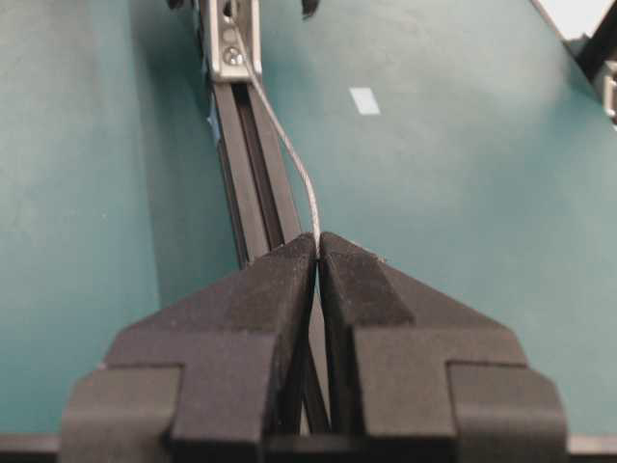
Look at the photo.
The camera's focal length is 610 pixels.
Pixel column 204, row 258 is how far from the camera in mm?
Roughly 232mm.
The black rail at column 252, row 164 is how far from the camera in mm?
Roughly 215mm.
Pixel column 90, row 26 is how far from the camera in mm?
Roughly 298mm.
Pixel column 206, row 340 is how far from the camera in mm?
Roughly 65mm.
